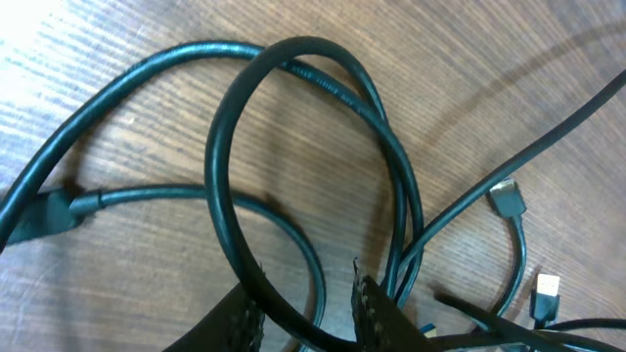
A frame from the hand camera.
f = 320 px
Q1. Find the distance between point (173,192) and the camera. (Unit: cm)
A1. 11 cm

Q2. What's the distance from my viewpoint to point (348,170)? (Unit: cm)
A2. 14 cm

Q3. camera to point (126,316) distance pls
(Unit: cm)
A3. 12 cm

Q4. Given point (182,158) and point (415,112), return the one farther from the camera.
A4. point (415,112)

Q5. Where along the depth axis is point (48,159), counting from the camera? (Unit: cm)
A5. 10 cm

